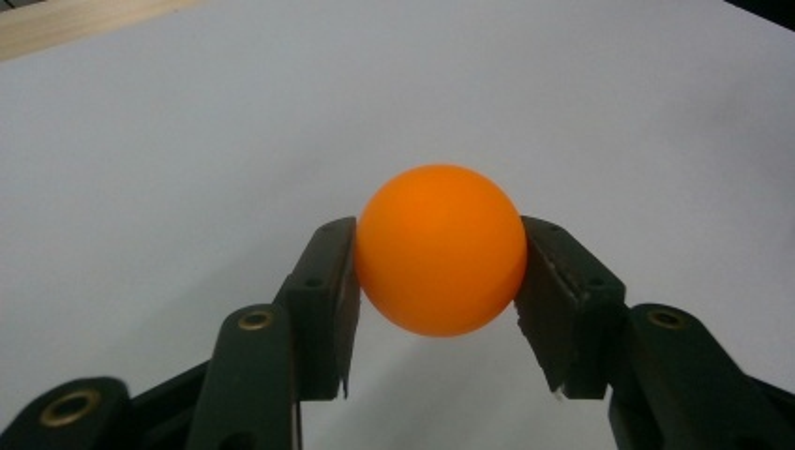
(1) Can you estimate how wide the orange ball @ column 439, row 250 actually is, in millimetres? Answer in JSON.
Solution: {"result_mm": 35}
